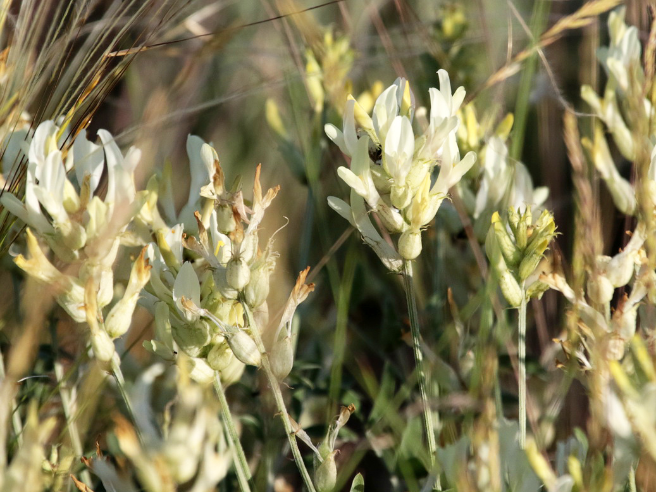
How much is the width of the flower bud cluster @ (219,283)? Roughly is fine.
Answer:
0.04 m
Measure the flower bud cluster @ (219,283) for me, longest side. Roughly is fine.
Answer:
0.05 m
